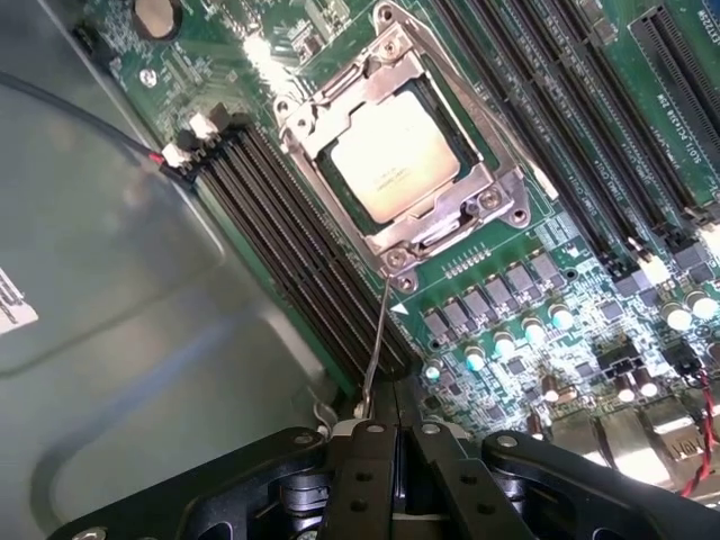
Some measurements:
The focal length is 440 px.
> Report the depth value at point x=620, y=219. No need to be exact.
16 cm
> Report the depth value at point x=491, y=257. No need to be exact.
19 cm
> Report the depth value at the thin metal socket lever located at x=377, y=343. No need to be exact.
21 cm
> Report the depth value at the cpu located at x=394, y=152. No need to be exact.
18 cm
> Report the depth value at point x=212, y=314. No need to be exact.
19 cm
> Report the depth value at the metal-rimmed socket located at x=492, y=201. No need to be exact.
17 cm
